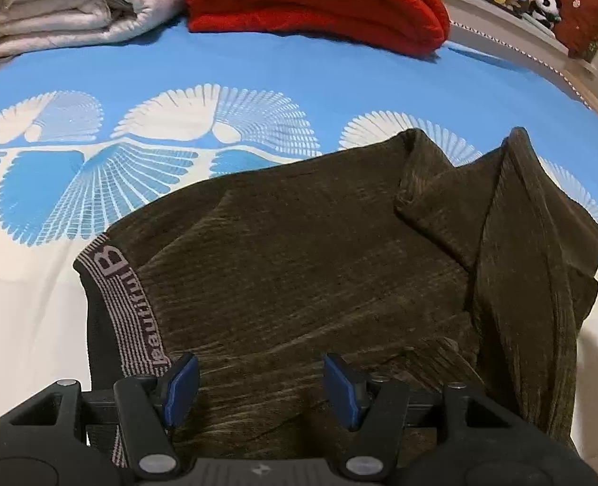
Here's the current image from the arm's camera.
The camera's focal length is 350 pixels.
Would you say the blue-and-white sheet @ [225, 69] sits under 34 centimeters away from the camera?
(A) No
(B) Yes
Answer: A
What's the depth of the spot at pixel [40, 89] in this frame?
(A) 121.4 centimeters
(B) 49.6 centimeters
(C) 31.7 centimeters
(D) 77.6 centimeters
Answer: B
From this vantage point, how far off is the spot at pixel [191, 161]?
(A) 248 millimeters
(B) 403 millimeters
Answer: B
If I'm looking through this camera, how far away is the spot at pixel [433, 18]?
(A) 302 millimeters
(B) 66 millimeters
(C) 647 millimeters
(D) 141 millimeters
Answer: C
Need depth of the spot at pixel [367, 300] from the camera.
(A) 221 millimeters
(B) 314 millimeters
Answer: B
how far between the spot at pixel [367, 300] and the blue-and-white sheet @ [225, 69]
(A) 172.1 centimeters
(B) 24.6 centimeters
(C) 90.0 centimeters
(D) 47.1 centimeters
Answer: D
